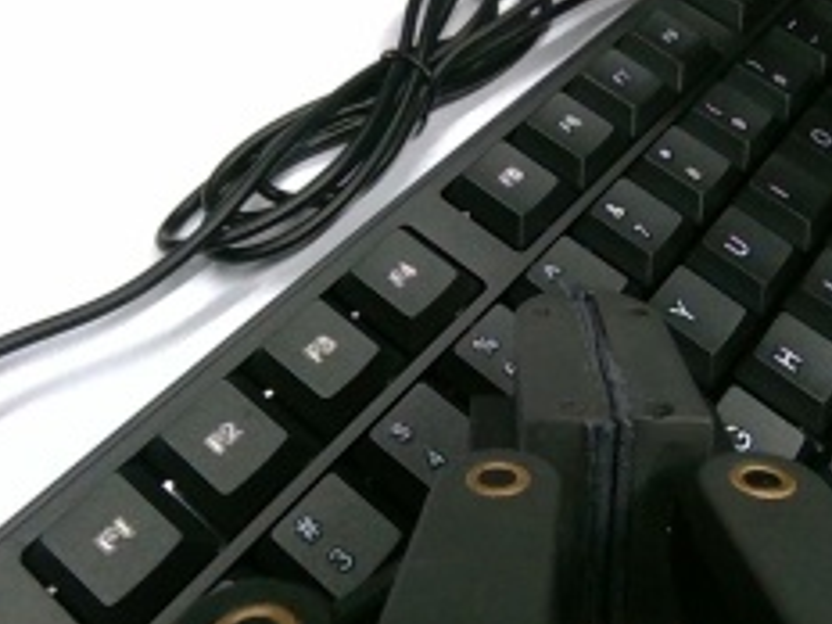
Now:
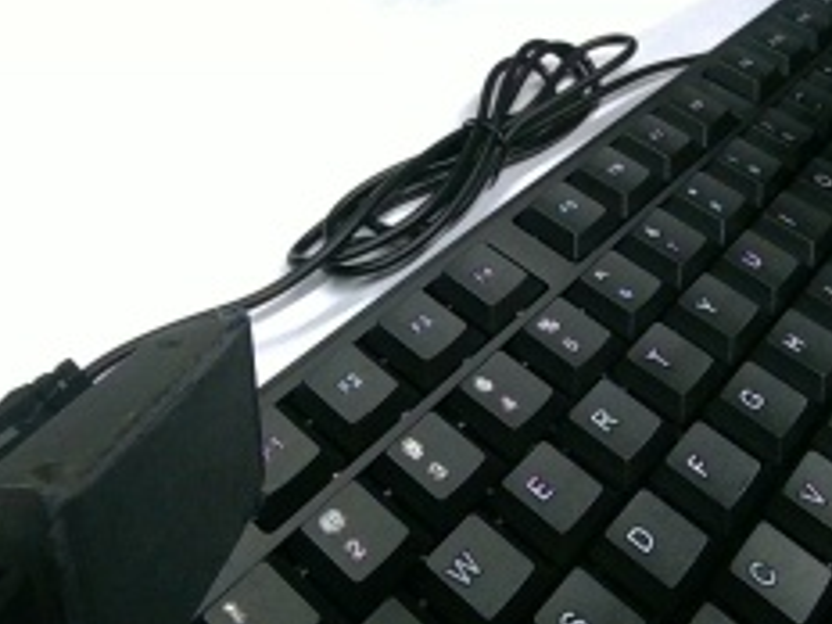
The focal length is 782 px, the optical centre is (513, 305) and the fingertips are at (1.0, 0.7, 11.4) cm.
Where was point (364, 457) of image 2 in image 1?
[238, 543]
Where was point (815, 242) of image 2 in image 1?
[812, 220]
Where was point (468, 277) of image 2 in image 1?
[381, 280]
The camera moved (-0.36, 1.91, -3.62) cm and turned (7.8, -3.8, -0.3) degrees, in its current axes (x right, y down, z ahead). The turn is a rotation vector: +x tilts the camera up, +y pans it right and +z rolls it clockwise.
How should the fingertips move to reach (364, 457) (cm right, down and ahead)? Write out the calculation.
Same point in image 1: (238, 543)
Lens distortion: small
With the camera's turn undone = (238, 543) rotated by (-7.8, 3.8, 0.3) degrees = (281, 657)
Shift in y = 657 - 457 = 200 px
Pixels from centre = 657 - 305 = 352 px
Depth = (focal length * move down - pixels from centre * move ahead) / shift = (782 * 1.91 - 352 * (-3.62)) / 200 = (1493.62 - (-1274.24)) / 200 = 2767.86 / 200 = 13.8 cm
Right of the camera = (x - centre x) * depth / focal length = (364 - 513) * 13.8 / 782 = -2.6 cm
Down from the camera = (y - centre y) * depth / focal length = (457 - 305) * 13.8 / 782 = 2.7 cm
Offset = (right, down, depth) - fingertips = (-2.6, 2.7, 13.8) - (1.0, 0.7, 11.4) = (-3.6, 2.0, 2.4) cm
If I closed now, would that point be between the fingertips? no
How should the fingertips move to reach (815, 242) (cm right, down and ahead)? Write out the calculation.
Same point in image 1: (812, 220)
Lens distortion: small
With the camera's turn undone = (812, 220) rotated by (-7.8, 3.8, 0.3) degrees = (871, 328)
Shift in y = 328 - 242 = 86 px
Pixels from centre = 328 - 305 = 23 px
Depth = (focal length * move down - pixels from centre * move ahead) / shift = (782 * 1.91 - 23 * (-3.62)) / 86 = (1493.62 - (-83.26)) / 86 = 1576.88 / 86 = 18.3 cm
Right of the camera = (x - centre x) * depth / focal length = (815 - 513) * 18.3 / 782 = 7.1 cm
Down from the camera = (y - centre y) * depth / focal length = (242 - 305) * 18.3 / 782 = -1.5 cm
Offset = (right, down, depth) - fingertips = (7.1, -1.5, 18.3) - (1.0, 0.7, 11.4) = (6.1, -2.2, 6.9) cm
If I closed now, would that point be between the fingertips? no
